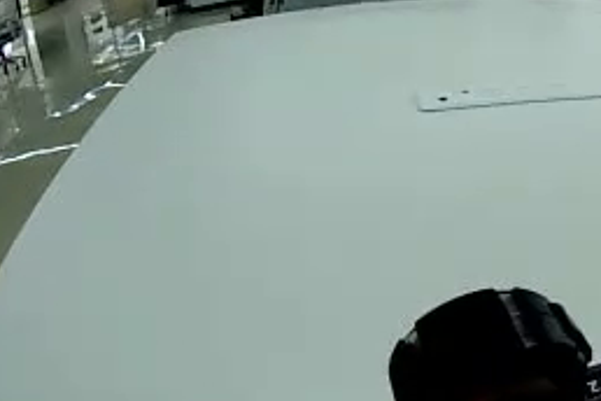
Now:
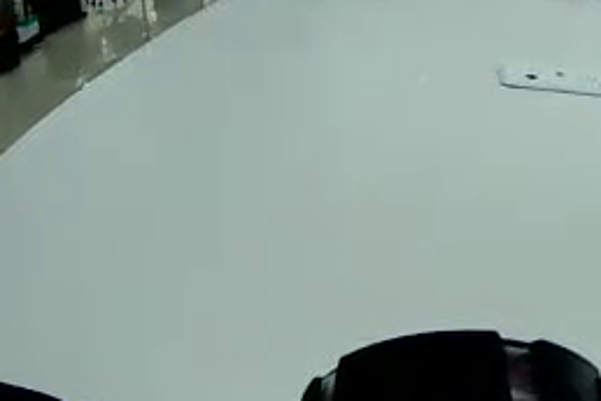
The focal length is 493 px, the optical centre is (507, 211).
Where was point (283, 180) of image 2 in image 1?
[279, 228]
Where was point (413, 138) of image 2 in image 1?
[366, 173]
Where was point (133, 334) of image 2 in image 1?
[215, 369]
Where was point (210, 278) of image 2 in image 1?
[258, 313]
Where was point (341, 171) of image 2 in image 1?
[321, 211]
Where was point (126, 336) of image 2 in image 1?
[210, 373]
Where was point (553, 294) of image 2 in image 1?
[503, 268]
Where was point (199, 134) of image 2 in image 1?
[188, 203]
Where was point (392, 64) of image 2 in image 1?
[324, 108]
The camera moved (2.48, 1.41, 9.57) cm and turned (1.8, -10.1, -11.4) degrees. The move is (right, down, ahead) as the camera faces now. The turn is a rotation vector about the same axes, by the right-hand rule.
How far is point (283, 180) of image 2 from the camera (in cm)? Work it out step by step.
In image 1: (279, 228)
Lens distortion: too large to triangulate
Depth by eye ≈ 27.4 cm
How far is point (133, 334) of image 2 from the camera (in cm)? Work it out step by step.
In image 1: (215, 369)
Lens distortion: too large to triangulate
Depth by eye ≈ 16.6 cm
